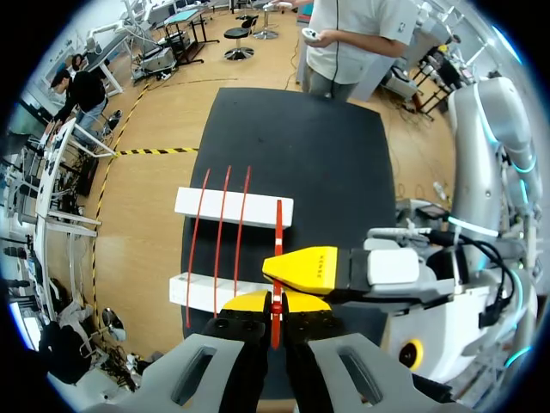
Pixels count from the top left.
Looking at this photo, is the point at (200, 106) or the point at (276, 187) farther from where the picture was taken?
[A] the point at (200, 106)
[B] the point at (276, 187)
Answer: A
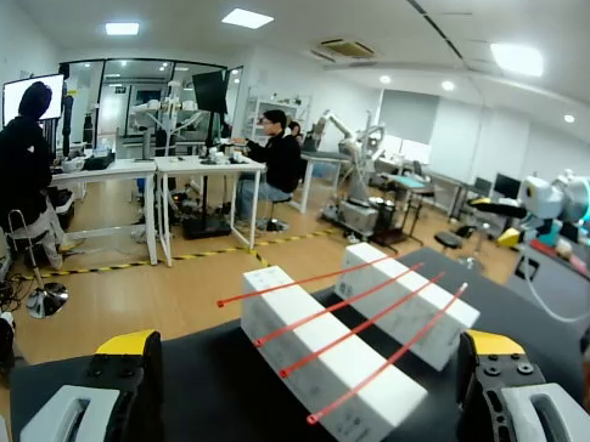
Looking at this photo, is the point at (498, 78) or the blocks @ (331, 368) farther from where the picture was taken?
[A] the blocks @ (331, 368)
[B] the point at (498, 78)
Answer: B
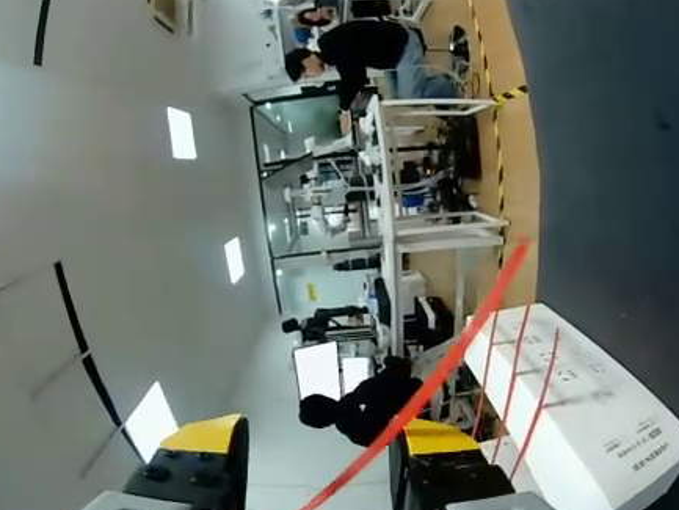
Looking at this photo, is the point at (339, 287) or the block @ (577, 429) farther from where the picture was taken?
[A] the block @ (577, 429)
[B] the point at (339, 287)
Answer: B
